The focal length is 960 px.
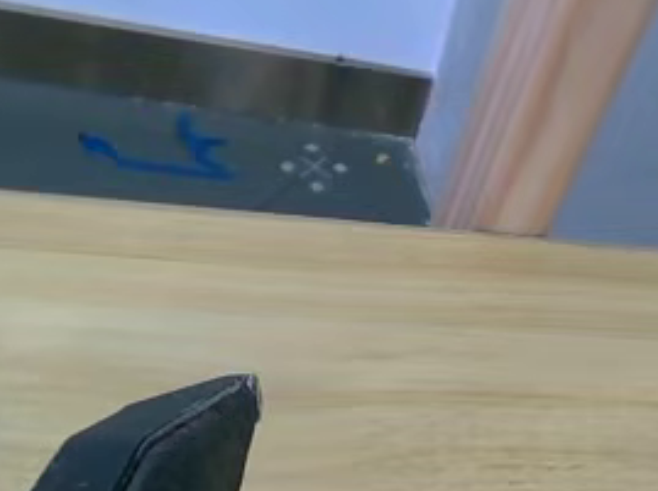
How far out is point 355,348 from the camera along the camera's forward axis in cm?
21.4

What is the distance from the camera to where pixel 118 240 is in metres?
0.225

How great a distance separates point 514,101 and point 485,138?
0.055 ft

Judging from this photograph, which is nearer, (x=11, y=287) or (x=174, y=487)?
(x=174, y=487)

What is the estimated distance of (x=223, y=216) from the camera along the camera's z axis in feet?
0.766

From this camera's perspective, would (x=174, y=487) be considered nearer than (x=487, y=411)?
Yes

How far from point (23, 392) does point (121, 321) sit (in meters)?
0.024

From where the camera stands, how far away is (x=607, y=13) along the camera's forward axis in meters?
0.202

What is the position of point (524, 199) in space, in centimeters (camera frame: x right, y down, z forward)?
(5.2, -1.3, 25.2)

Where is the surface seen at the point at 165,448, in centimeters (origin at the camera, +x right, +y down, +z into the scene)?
(-1.4, 1.7, 8.4)

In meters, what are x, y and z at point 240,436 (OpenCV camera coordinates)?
(-0.009, 0.020, 0.103)

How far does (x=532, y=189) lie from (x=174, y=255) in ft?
0.305

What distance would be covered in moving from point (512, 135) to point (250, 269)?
69 millimetres

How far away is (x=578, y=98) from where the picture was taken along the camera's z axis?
0.224 meters

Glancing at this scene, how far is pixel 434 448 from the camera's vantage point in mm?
199

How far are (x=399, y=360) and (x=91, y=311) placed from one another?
6.6cm

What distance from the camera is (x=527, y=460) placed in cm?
20.0

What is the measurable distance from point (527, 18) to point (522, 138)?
0.030 metres

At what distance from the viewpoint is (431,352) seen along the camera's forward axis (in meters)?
0.215

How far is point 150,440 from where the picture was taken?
0.084 metres
